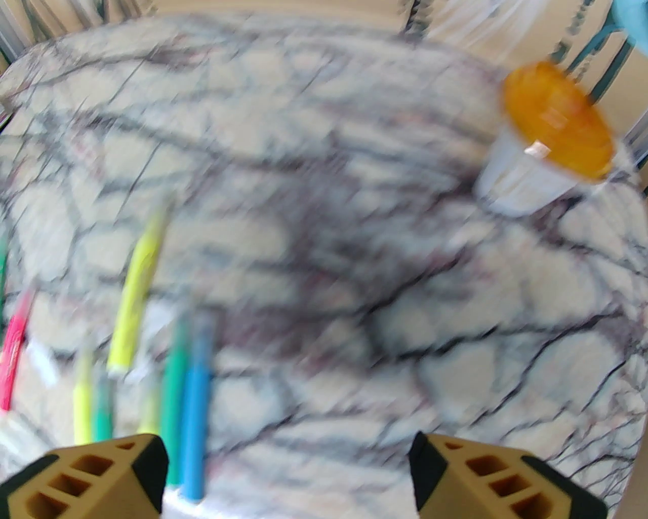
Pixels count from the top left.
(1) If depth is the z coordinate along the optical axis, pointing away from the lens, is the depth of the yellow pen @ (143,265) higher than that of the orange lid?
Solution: Yes.
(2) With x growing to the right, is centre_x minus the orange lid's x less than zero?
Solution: Yes.
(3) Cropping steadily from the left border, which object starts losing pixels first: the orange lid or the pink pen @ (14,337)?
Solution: The pink pen.
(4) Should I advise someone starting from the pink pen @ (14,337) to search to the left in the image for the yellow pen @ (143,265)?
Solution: No.
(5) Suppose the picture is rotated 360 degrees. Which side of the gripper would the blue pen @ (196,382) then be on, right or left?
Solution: Left.
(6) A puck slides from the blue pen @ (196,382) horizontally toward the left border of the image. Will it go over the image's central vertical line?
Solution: No.
